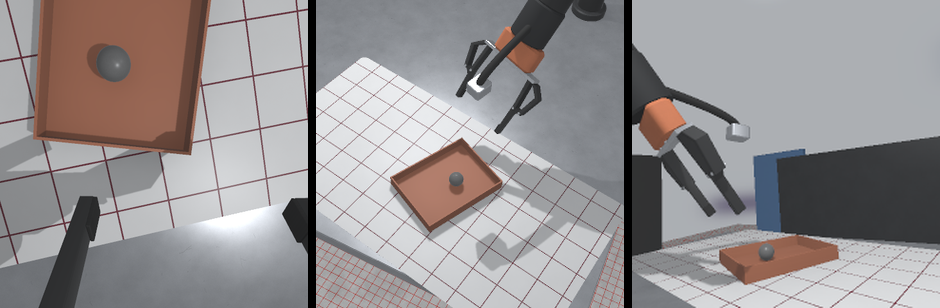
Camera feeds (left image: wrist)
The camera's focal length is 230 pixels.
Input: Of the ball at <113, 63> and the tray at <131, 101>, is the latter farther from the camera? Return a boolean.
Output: True
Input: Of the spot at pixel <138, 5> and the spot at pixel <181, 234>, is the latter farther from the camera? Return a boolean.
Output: True
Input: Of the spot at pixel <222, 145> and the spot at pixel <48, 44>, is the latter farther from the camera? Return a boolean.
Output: False
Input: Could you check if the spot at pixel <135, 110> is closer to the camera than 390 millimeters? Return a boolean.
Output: True
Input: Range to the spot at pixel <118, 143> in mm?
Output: 210 millimeters or so.
